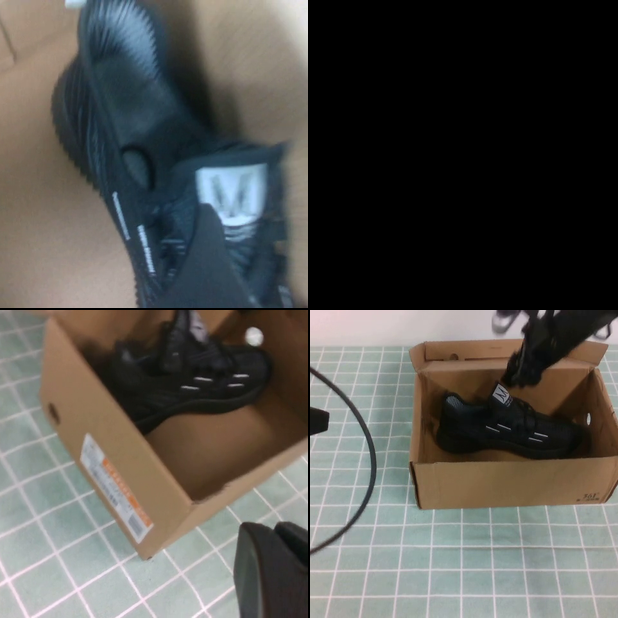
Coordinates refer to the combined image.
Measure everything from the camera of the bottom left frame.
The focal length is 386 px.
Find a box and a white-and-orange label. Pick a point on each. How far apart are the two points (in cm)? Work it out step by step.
Box: at (111, 457), depth ~ 33.0 cm
White-and-orange label: at (113, 488), depth ~ 35.5 cm
Offset in the image plane ~ 2.8 cm
Depth offset = 35.5 - 33.0 = 2.5 cm
Total distance = sqrt(offset in the image plane**2 + depth offset**2) = sqrt(2.8**2 + 2.5**2) = 3.8 cm
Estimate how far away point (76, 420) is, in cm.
35.8
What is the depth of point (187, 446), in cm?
44.7
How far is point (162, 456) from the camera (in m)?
0.433
